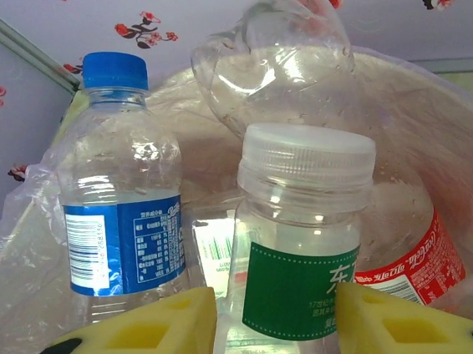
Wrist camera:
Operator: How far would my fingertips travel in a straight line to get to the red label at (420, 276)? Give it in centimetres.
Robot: ~9.6 centimetres
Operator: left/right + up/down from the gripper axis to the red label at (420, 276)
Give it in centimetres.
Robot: right: 7.1 centimetres and down: 3.9 centimetres
